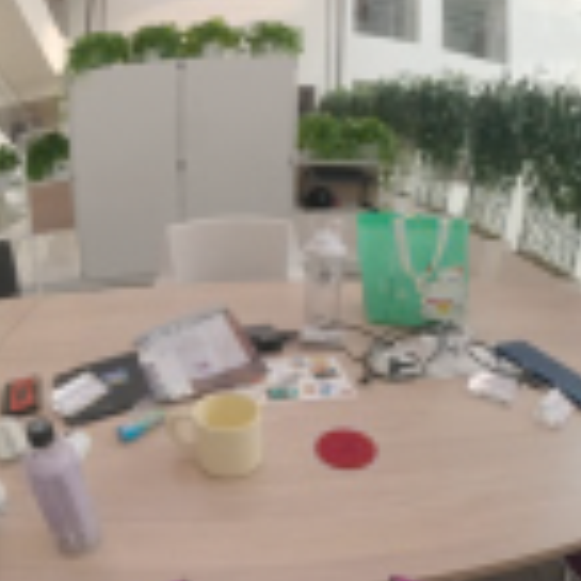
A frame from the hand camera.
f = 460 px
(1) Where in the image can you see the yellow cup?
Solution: (226, 434)
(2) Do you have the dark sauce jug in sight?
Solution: No.
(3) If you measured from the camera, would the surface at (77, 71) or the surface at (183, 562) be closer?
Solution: surface at (183, 562)
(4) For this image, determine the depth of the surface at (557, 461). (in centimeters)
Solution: 63.0
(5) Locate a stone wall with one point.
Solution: Stone wall not visible.
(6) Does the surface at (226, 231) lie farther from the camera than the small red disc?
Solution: Yes.
